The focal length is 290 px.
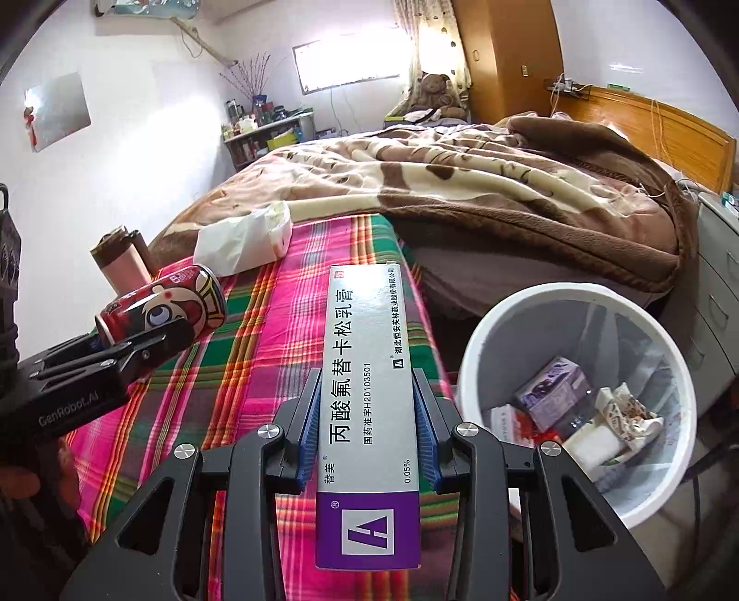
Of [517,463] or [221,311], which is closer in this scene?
[517,463]

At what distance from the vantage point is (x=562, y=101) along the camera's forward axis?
3.488 feet

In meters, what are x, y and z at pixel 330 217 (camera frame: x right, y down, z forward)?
(-0.069, -0.193, 0.591)

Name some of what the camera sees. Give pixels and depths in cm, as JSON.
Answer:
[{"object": "white trash bin", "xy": [490, 333], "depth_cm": 22.3}]

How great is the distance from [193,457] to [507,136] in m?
1.295

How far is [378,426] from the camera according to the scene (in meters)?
0.093

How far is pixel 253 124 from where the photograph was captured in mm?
1924

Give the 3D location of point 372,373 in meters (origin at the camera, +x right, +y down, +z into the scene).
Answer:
(0.004, 0.025, 0.106)

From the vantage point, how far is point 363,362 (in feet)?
0.358

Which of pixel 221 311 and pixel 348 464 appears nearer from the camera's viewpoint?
pixel 348 464

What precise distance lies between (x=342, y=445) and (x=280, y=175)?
3.601 feet

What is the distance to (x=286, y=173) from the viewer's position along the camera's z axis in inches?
39.78

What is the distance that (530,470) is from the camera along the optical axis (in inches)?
2.45

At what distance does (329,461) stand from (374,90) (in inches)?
109.14

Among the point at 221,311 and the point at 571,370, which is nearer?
the point at 221,311

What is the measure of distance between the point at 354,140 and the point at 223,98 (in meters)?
1.827

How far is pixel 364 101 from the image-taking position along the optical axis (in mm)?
2090

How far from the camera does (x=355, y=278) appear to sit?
13.4cm
